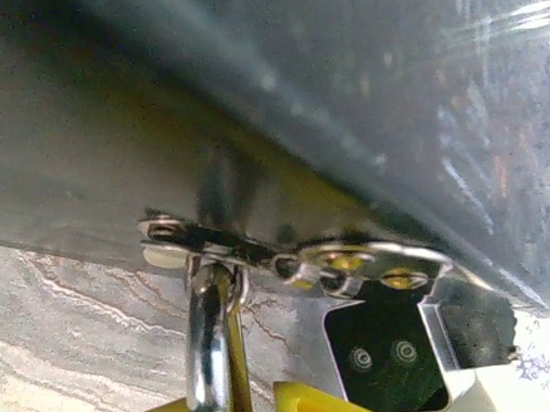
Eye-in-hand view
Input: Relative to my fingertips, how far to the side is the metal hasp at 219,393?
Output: 0.3 cm to the left
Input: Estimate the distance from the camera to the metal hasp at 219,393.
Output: 6.3 cm
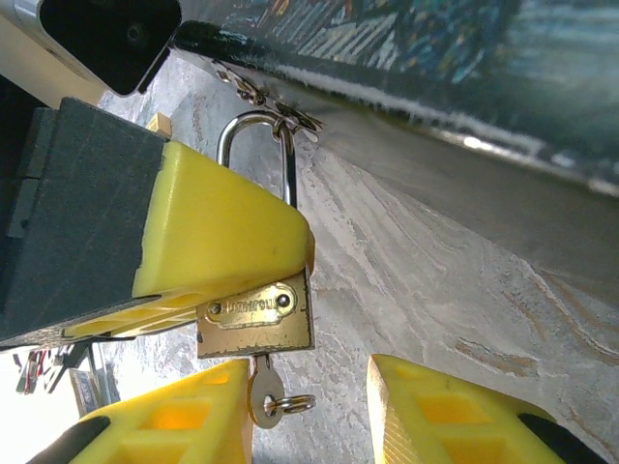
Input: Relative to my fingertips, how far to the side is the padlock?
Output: 1.2 cm to the left
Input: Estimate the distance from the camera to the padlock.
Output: 9.3 cm
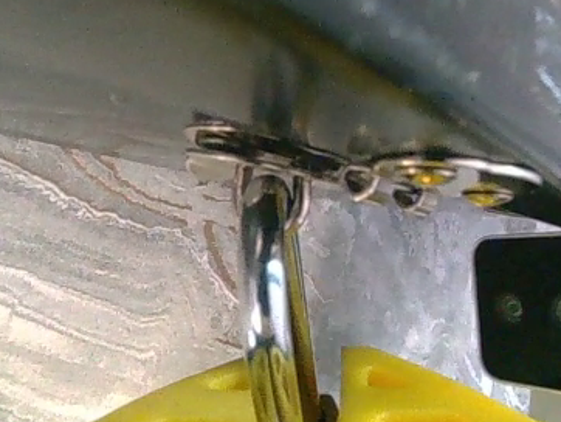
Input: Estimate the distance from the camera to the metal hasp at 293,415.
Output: 6.0 cm
